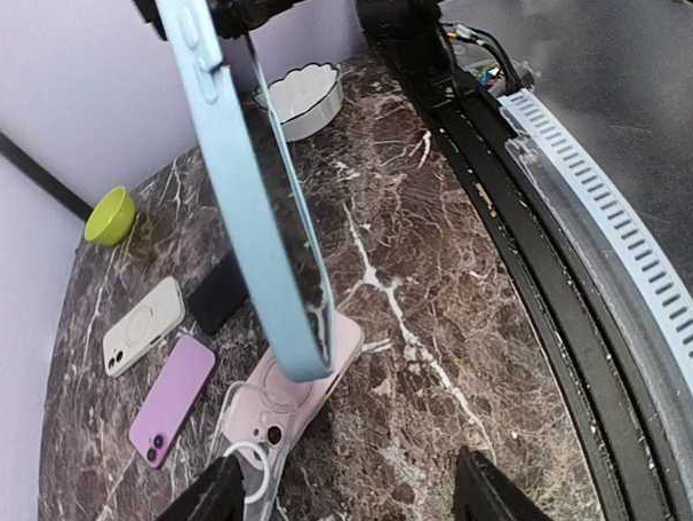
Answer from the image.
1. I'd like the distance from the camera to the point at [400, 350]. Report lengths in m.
0.306 meters.
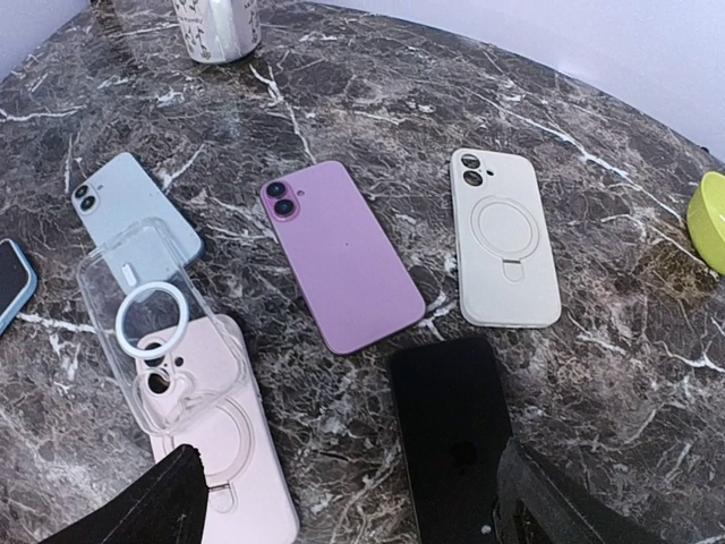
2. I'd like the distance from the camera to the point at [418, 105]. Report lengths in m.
0.343 meters.
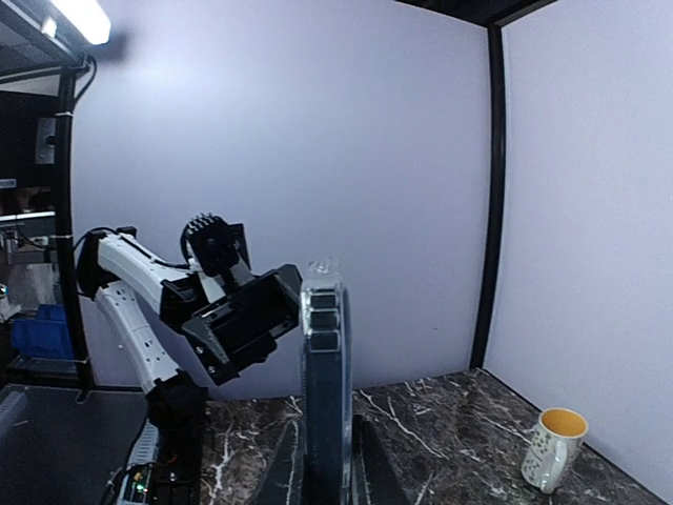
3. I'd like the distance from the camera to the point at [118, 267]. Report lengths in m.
0.487 meters.
